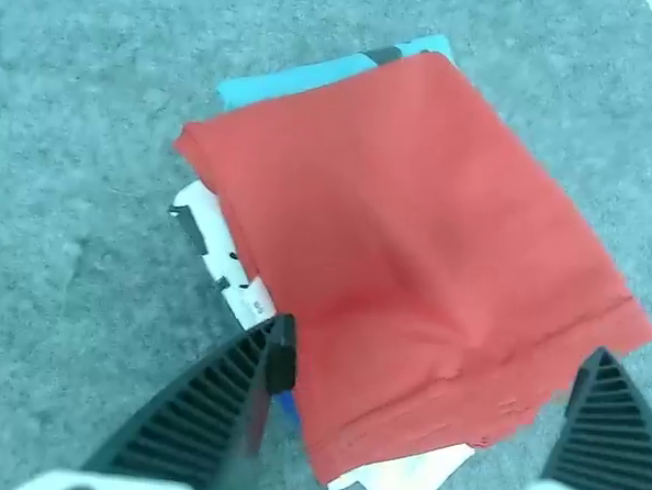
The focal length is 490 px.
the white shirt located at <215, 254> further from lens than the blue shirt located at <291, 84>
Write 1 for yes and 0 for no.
0
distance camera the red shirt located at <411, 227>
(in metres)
0.209 metres
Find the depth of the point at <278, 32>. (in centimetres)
30.0 centimetres
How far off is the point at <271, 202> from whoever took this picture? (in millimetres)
198 millimetres
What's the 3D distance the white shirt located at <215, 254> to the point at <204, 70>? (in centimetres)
12.5 centimetres
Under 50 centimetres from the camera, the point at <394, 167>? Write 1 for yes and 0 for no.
1
